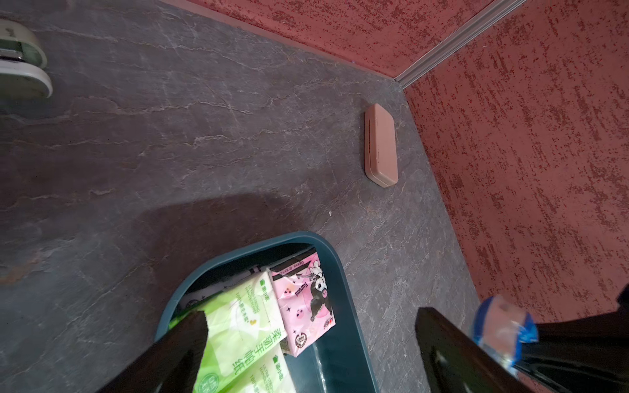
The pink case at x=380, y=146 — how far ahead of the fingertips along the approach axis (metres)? around 0.357 m
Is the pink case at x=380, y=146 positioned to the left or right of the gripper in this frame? right
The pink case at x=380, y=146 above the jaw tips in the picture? yes
